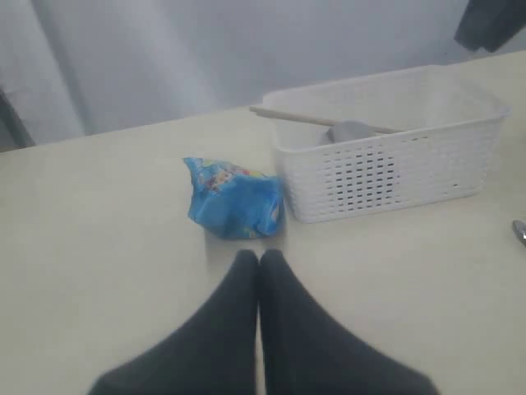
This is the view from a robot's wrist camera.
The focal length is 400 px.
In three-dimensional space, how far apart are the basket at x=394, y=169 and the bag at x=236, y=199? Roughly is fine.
Around 16 centimeters.
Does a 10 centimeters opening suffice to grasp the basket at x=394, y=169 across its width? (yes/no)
No.
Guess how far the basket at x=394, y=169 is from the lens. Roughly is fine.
Around 39 centimeters.
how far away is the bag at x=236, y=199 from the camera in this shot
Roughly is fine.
Around 37 centimeters.
